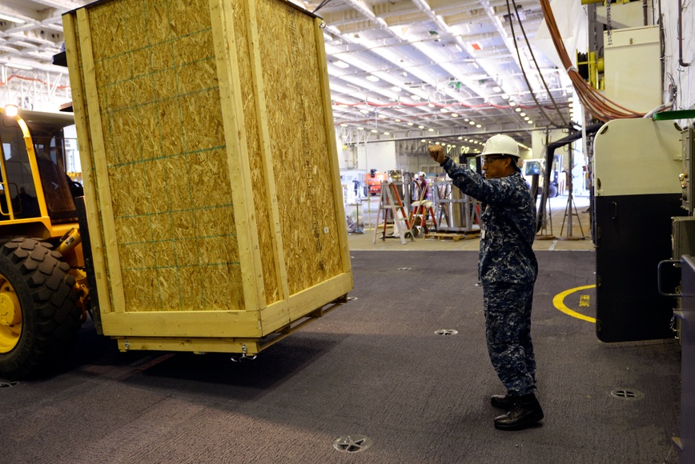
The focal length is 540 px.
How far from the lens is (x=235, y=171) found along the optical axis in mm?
3507

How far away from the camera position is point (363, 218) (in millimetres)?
21243

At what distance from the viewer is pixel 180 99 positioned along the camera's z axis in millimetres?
3709

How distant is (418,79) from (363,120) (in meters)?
8.87

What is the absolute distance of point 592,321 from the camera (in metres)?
5.44

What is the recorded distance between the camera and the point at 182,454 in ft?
10.0

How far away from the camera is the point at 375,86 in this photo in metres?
21.4

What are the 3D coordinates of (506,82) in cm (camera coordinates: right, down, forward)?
(637, -599, 2162)

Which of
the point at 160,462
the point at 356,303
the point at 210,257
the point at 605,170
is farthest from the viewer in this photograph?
the point at 356,303

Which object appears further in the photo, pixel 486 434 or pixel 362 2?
pixel 362 2

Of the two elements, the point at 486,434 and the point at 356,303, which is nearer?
the point at 486,434

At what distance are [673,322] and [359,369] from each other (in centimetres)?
266

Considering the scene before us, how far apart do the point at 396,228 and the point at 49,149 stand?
9.50 meters

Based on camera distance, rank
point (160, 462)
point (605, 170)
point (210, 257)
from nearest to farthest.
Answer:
point (160, 462) → point (210, 257) → point (605, 170)

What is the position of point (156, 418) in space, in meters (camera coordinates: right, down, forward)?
(-1.26, 1.22, 3.54)

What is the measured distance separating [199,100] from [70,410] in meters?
2.31

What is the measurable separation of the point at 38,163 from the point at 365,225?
47.1ft

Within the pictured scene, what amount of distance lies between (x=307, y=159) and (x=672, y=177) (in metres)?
3.01

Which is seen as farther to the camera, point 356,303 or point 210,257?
point 356,303

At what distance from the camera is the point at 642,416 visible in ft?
10.9

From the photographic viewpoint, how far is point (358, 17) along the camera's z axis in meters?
12.6

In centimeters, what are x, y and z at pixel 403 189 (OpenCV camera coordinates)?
(157, -119, 1497)

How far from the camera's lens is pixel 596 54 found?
7816mm
